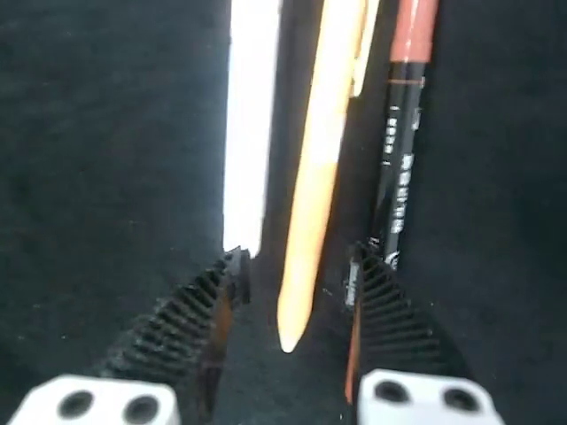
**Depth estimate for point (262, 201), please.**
around 13.1 centimetres

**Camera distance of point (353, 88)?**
around 11.9 centimetres

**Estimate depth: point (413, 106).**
around 11.8 centimetres

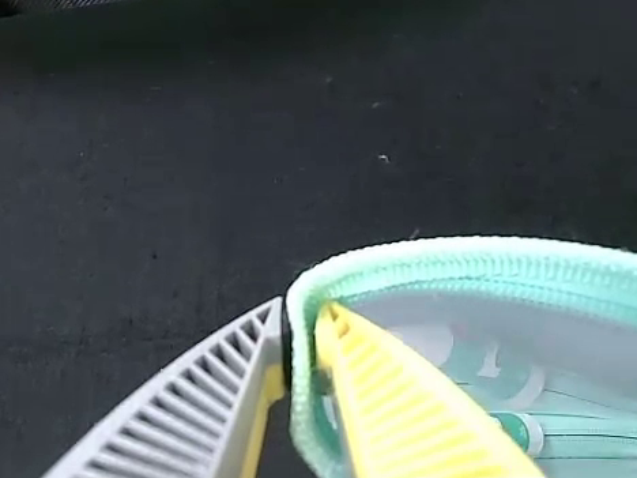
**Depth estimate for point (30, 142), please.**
around 34.4 centimetres

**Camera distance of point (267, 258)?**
around 30.4 centimetres

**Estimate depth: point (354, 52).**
around 33.9 centimetres

